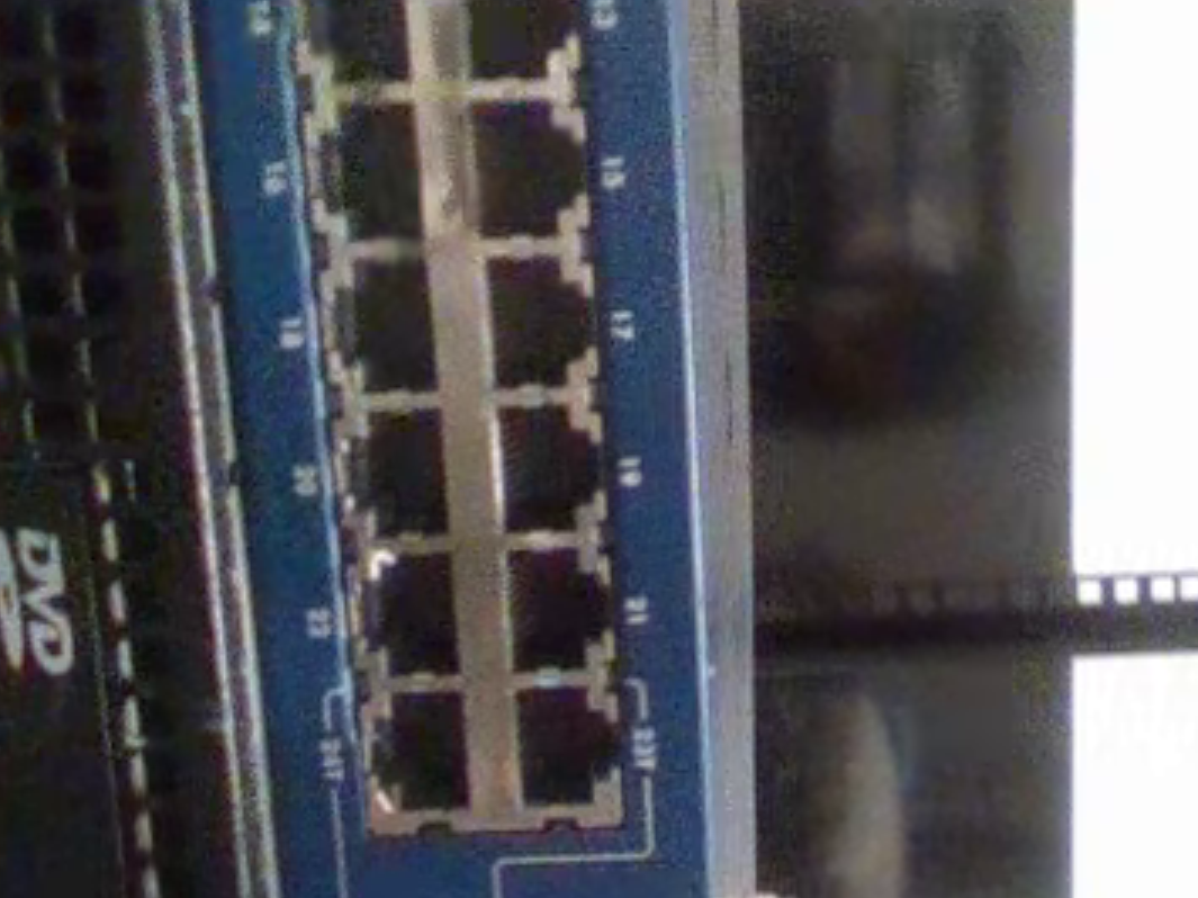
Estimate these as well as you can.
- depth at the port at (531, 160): 7.6 inches
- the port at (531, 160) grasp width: 0.4 inches
